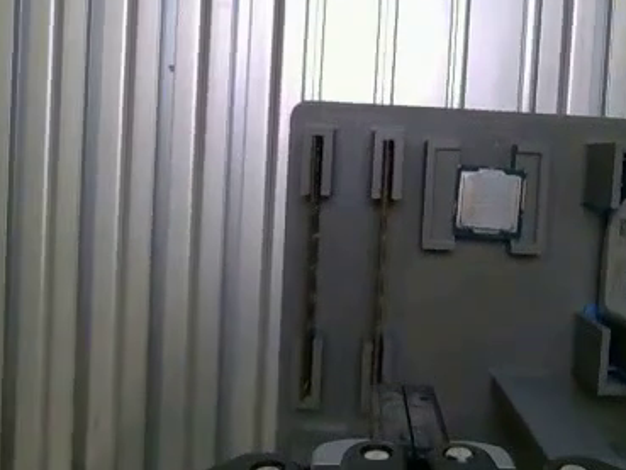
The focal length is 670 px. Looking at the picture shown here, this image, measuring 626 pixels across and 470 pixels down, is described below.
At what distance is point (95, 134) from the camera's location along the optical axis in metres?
0.372

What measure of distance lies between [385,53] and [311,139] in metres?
0.070

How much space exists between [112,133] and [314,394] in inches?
6.96

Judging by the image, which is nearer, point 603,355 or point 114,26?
point 603,355

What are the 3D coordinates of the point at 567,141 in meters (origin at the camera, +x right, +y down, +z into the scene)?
(0.137, -0.050, 0.350)

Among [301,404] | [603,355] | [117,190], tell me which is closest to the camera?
[603,355]

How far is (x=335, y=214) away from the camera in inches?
14.16

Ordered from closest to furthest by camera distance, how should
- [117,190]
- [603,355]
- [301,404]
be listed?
[603,355] → [301,404] → [117,190]

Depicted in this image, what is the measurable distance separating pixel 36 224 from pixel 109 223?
0.131 feet

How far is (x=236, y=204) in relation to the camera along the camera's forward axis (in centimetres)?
37.2

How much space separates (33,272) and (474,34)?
0.274 meters

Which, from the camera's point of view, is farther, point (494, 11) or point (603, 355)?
point (494, 11)

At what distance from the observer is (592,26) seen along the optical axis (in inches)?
13.79

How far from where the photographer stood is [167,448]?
38.6 centimetres

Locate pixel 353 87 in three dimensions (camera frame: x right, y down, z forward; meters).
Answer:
(0.022, -0.080, 0.360)

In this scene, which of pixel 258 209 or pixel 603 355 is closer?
pixel 603 355

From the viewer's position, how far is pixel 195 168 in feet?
1.217

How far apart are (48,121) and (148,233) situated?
82 millimetres

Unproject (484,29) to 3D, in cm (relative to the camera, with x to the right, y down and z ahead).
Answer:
(9.3, -11.2, 35.4)

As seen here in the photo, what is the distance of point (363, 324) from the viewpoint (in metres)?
0.365

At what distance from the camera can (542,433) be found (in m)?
0.280

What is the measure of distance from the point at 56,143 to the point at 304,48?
0.145 metres

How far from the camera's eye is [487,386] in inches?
14.42
